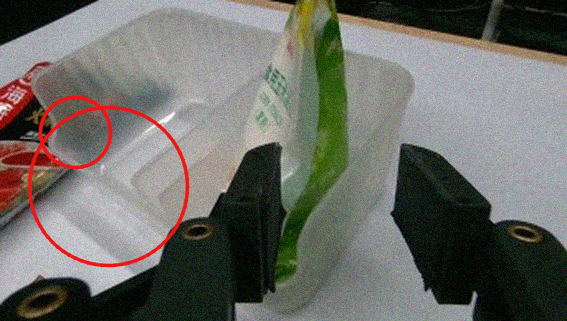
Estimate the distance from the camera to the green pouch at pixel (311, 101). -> 0.104 m.
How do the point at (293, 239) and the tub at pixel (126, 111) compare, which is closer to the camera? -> The point at (293, 239).
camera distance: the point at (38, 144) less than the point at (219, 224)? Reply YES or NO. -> NO.
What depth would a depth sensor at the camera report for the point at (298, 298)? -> 0.198 m.
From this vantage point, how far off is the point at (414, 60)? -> 0.370 m.
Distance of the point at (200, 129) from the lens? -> 0.241 m.
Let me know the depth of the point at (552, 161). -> 0.258 m.
